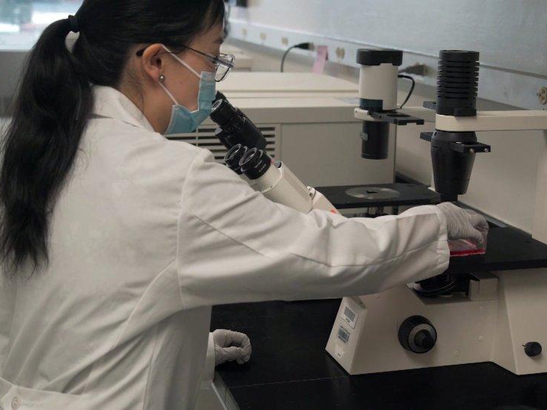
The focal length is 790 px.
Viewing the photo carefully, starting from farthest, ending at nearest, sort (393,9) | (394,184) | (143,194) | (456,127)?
(393,9), (394,184), (456,127), (143,194)

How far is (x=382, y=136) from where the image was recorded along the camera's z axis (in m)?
1.45

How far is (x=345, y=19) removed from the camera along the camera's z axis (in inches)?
105

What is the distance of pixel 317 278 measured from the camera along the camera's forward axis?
1032 millimetres

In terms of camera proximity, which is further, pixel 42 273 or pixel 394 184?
pixel 394 184

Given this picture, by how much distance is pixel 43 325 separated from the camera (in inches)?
42.8

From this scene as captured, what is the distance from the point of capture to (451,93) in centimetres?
122

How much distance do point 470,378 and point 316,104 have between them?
92 cm

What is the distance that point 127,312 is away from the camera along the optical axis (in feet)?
3.35

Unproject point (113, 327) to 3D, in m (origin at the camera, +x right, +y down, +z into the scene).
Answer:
(-0.21, 0.16, 1.03)

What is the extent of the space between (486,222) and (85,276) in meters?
0.63

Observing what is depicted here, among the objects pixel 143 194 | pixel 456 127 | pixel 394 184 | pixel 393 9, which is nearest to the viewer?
pixel 143 194

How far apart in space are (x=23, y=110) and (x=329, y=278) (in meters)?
0.49

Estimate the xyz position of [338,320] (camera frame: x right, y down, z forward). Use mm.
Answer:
(108, 194, 1321)

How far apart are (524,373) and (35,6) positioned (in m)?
4.03

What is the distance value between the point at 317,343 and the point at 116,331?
0.46 meters

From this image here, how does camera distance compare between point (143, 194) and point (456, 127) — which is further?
point (456, 127)

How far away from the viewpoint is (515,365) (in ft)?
4.11

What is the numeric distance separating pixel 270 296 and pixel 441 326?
0.36 metres

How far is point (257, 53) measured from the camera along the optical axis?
12.8ft

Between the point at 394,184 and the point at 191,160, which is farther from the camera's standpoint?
the point at 394,184

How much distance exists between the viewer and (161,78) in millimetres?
1155

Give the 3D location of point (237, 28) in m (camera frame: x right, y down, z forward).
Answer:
(-0.19, -0.91, 4.09)
